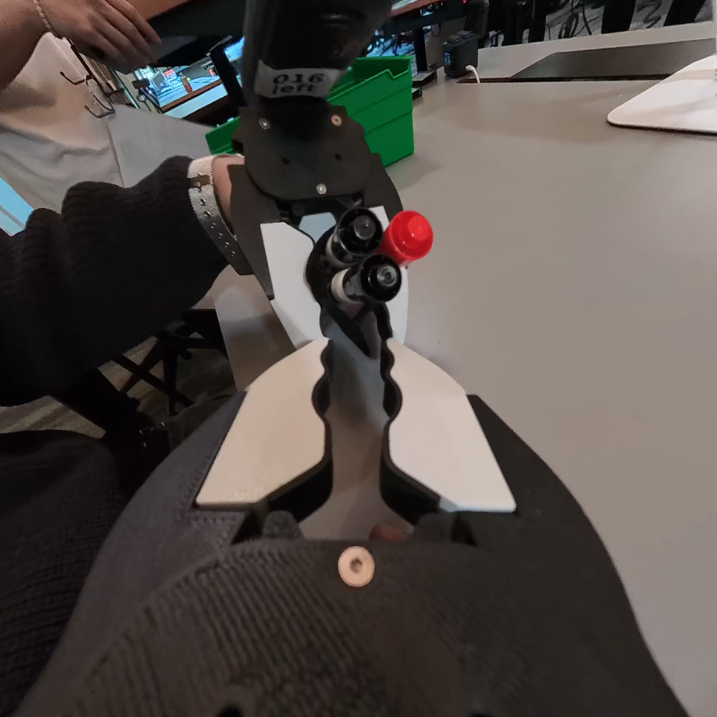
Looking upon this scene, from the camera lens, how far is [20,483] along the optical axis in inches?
7.45

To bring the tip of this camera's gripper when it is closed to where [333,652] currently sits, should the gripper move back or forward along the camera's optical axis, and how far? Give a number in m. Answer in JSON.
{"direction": "back", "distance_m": 0.104}

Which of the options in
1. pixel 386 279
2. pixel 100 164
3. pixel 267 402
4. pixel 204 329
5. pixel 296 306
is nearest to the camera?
pixel 267 402

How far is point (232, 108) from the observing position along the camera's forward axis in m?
1.426

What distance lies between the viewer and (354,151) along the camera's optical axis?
0.570 feet

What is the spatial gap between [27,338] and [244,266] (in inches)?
6.68

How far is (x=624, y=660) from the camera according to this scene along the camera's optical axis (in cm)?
4.4

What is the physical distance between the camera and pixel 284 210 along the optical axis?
0.566 ft

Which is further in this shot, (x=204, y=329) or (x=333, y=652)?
(x=204, y=329)

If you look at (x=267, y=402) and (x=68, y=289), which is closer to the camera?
(x=267, y=402)

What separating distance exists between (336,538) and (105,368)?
203.1 cm

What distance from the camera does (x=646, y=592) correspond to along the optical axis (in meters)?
0.115

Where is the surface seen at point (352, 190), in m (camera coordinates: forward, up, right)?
(0.172, 0.096, -0.004)

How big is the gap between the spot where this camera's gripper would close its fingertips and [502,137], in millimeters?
414

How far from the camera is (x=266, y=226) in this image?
0.161 metres

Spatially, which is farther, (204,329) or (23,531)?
(204,329)

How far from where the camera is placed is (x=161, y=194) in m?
0.217

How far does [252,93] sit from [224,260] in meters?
0.126

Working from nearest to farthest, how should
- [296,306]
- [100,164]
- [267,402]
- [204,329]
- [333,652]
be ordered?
1. [333,652]
2. [267,402]
3. [296,306]
4. [100,164]
5. [204,329]

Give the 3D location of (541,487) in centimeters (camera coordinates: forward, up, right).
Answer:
(6.8, -2.9, 4.2)

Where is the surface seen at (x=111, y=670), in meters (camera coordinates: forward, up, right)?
(0.040, -0.041, -0.032)

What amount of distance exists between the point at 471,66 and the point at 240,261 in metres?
0.673

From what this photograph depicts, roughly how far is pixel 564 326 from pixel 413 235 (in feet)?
0.476

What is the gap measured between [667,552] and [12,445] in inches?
15.58

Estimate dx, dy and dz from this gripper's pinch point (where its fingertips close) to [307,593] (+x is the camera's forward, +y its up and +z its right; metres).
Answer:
(-0.099, -0.044, -0.008)

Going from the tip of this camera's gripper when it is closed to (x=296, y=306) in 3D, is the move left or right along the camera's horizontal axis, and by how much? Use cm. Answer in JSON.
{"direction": "left", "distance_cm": 3.4}

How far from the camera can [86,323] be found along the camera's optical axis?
23.9 centimetres
